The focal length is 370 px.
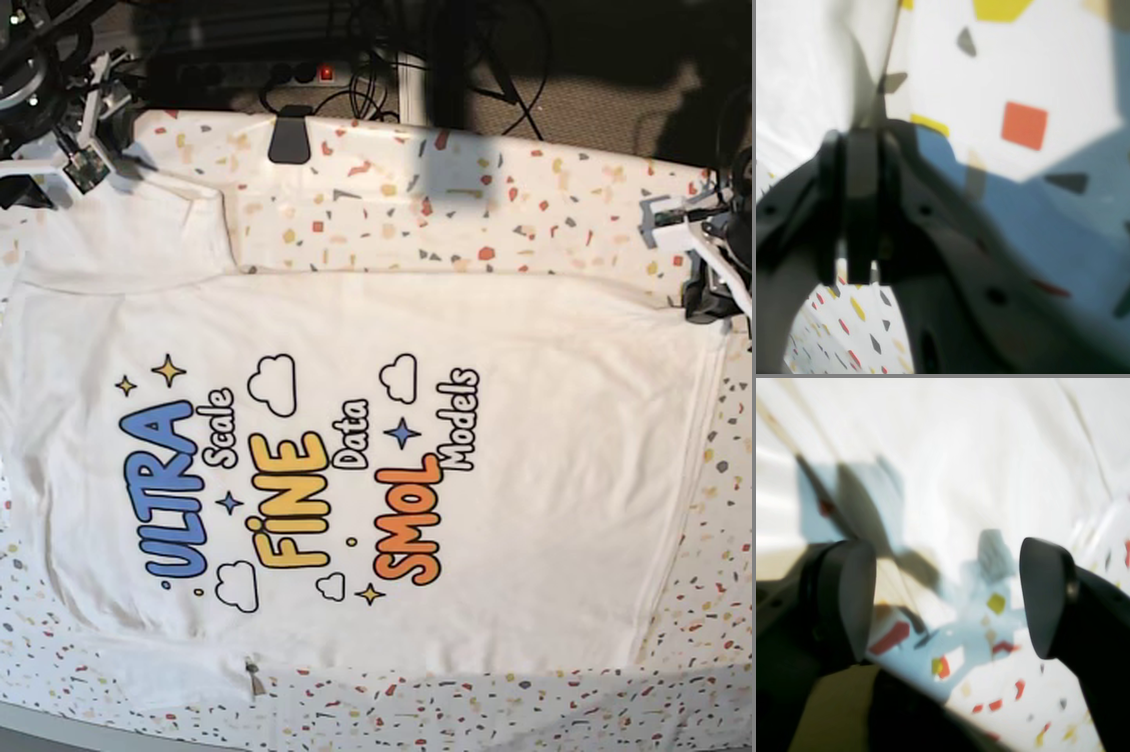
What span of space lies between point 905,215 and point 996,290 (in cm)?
2.8

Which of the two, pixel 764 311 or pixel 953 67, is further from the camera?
pixel 953 67

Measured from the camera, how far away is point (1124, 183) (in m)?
0.088

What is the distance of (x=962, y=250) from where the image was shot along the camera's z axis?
0.077 m

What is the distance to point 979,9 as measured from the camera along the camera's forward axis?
3.44 inches

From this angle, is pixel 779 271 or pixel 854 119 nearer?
pixel 779 271

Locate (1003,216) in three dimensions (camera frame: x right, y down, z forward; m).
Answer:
(0.016, 0.008, 0.111)

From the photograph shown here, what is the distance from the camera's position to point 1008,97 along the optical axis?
0.094 metres

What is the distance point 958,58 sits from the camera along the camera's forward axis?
0.097 metres

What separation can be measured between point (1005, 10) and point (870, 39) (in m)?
0.038

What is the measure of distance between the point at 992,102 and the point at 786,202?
5.7cm

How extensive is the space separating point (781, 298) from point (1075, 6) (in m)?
0.086

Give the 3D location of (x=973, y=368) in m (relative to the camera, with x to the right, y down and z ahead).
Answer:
(0.005, 0.031, 0.065)

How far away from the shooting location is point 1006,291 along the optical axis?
0.070 m

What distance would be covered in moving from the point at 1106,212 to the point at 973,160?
3.4 cm

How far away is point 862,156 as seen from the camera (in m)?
0.097

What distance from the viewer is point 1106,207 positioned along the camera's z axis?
93mm

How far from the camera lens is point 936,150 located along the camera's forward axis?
4.51 inches

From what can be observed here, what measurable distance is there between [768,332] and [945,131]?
2.80 inches

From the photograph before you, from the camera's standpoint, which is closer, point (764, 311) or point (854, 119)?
point (764, 311)

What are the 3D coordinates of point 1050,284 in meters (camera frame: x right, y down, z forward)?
(0.029, 0.027, 0.112)
